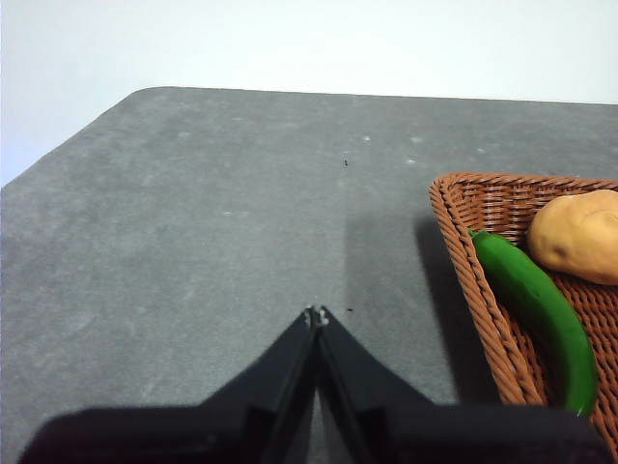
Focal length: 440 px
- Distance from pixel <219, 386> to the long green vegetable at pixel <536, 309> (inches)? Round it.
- Straight-line distance, the long green vegetable at pixel <536, 309> to pixel <219, 386>: 8 in.
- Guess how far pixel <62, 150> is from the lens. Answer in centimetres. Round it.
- In camera coordinates, pixel <62, 150> has a depth of 51 cm.
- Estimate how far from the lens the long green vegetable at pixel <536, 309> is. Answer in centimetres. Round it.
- The z-distance from the camera to the long green vegetable at pixel <536, 309> is 26 cm.
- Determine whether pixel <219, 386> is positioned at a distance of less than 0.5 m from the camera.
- yes
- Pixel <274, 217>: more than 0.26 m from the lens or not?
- yes
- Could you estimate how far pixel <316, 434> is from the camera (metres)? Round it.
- Relative to the camera, pixel <316, 434> sits at a depth of 0.23 m.
